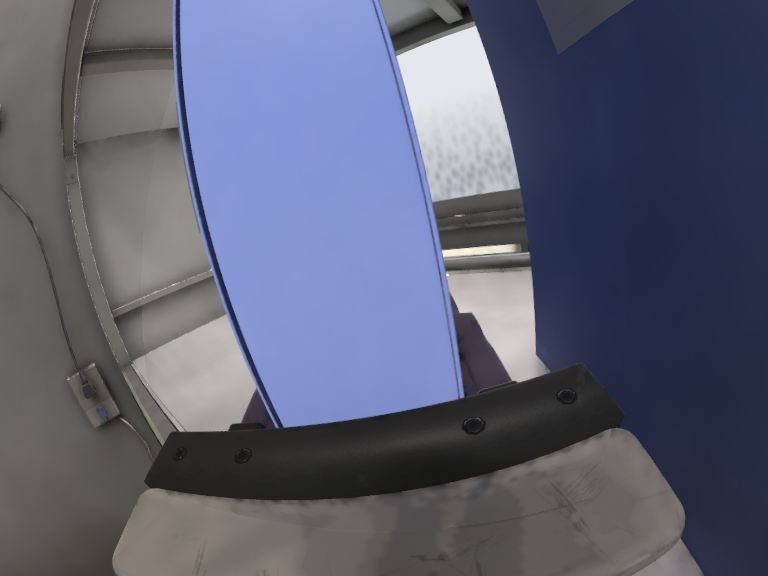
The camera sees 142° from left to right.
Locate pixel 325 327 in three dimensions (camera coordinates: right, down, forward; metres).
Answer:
(-0.014, 0.009, 0.073)

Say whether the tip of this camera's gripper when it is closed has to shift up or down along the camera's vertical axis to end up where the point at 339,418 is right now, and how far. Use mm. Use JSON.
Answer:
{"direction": "down", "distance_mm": 21}

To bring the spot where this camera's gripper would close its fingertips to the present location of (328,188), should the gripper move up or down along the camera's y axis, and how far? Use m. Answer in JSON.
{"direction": "up", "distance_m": 0.037}

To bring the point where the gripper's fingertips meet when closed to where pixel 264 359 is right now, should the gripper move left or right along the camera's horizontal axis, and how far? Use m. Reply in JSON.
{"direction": "left", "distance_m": 0.026}

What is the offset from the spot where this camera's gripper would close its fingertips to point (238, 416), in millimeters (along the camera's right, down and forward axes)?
(-125, 99, 87)

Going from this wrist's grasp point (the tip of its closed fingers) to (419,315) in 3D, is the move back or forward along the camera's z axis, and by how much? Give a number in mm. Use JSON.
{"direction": "back", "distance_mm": 80}

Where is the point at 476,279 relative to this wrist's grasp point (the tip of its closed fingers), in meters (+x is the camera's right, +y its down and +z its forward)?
(0.149, -0.029, 0.314)

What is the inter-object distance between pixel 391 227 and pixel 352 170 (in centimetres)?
1.5

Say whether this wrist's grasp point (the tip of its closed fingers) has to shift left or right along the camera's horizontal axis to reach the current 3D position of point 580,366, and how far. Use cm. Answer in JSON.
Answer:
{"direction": "right", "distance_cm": 5.0}

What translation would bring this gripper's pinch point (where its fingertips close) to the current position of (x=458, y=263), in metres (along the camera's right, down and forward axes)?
(0.148, -0.063, 0.426)

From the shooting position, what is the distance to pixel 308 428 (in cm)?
6.3

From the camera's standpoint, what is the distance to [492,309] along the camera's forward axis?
13.54 inches

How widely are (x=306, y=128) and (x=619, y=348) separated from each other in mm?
155

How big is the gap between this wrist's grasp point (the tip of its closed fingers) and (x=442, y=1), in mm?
443

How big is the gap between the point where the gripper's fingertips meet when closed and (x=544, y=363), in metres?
0.153

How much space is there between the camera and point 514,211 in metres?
0.546

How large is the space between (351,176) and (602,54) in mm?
113

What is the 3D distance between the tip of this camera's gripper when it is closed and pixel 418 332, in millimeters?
80

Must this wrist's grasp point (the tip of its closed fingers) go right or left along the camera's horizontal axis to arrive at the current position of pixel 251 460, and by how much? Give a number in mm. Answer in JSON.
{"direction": "left", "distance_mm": 24}

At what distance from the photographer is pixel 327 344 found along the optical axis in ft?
0.243
